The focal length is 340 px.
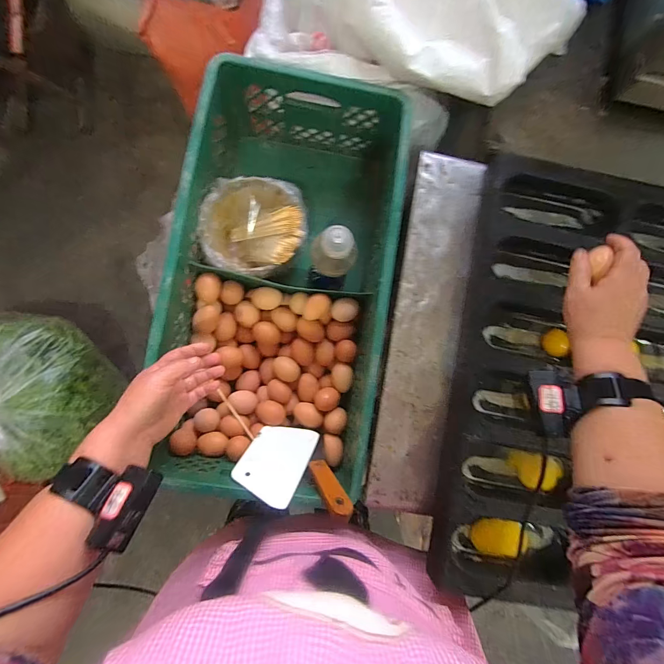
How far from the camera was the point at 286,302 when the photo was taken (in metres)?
0.602

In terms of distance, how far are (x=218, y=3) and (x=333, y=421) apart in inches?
35.01

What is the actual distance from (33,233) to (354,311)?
135.9 cm

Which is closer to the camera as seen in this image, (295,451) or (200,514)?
(295,451)

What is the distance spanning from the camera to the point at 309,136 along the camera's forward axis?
66.7 centimetres

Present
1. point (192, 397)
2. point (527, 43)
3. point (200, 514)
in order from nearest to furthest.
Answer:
1. point (192, 397)
2. point (527, 43)
3. point (200, 514)

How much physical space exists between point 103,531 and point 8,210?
1490mm

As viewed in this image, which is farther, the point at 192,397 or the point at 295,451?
the point at 295,451

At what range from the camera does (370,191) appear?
687 mm

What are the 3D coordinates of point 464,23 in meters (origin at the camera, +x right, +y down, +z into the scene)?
(0.201, -0.468, 0.509)

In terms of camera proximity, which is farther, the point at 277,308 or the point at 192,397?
the point at 277,308

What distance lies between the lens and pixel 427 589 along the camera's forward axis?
1.547ft

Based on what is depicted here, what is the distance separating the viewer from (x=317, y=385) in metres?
0.610

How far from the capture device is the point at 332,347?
0.602 m

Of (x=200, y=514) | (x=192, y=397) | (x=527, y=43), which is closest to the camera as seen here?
(x=192, y=397)

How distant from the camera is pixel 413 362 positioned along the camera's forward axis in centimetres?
48.9

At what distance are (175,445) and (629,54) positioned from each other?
97.2 centimetres

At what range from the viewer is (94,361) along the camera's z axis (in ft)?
3.290

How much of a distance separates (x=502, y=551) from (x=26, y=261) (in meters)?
1.643

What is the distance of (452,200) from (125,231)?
122.3cm

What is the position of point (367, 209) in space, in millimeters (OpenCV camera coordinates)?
(75, -257, 702)

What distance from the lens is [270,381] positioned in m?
0.610

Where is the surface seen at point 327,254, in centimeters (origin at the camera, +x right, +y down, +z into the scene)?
(-0.6, -10.9, 47.0)
